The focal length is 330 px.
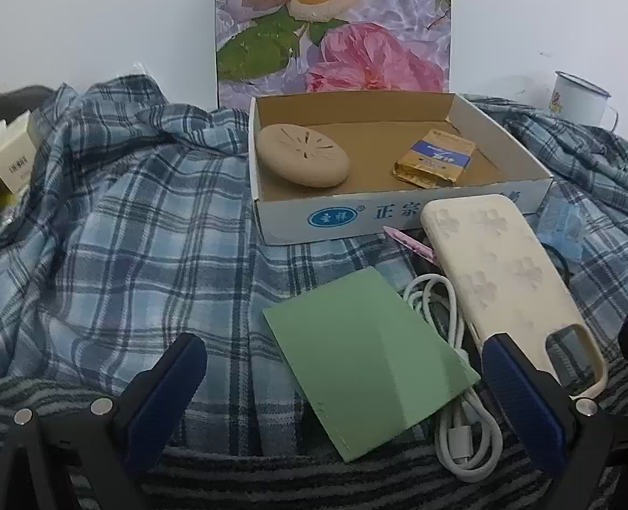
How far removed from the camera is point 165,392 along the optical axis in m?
0.08

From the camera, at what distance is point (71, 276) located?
194 mm

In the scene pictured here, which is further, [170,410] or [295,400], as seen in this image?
[295,400]

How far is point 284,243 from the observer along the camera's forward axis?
219mm

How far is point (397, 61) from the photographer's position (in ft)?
1.14

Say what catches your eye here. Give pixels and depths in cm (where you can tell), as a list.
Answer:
- green card (372, 361): 14.1 cm
- white cable (459, 415)

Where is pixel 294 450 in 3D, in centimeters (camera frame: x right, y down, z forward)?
(-0.9, 7.9, 11.7)

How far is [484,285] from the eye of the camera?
0.505 feet

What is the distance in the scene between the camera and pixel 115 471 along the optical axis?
49 mm

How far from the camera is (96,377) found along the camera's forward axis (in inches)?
5.51

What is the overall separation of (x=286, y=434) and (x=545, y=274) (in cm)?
16.0

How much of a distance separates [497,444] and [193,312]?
17.0cm

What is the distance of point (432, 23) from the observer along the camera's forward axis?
0.32 meters

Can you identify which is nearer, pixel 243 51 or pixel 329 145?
pixel 329 145

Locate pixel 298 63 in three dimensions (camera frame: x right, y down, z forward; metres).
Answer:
(-0.023, -0.225, 0.346)

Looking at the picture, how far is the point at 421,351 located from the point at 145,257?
0.19 m

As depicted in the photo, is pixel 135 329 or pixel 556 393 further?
pixel 135 329

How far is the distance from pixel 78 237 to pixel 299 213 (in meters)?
0.17
